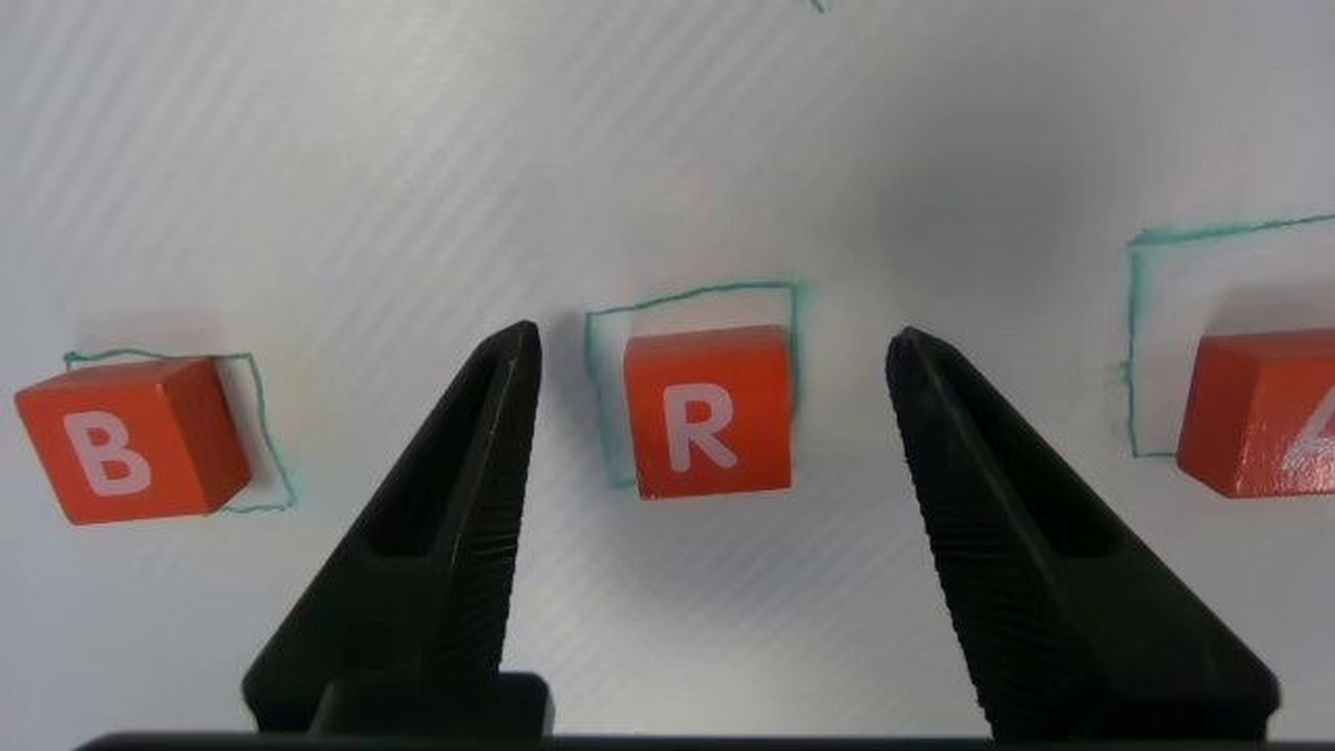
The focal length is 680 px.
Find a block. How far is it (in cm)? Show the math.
Location: (1263, 418)
Edge pixels: (1255, 334), (1255, 497)
Span in the image = 497 − 334 = 163 px
Physical span ≈ 3.1 cm
Distance from the camera = focal length × physical span / span in the image = 680 × 3.1 / 163 = 12.9 cm
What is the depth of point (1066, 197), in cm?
12.6
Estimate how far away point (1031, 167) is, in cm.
12.4
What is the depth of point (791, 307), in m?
0.133
